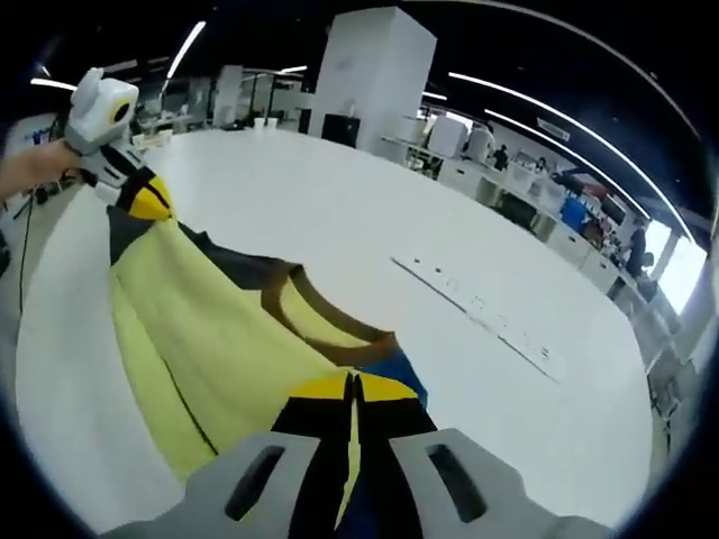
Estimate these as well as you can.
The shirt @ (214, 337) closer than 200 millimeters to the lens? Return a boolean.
true
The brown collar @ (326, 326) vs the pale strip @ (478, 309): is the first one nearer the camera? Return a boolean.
true
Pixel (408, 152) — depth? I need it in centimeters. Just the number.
306.7
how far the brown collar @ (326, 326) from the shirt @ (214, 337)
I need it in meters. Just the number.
0.099
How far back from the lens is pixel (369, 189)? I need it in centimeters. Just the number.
54.4
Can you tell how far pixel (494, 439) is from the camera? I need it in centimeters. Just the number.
13.7
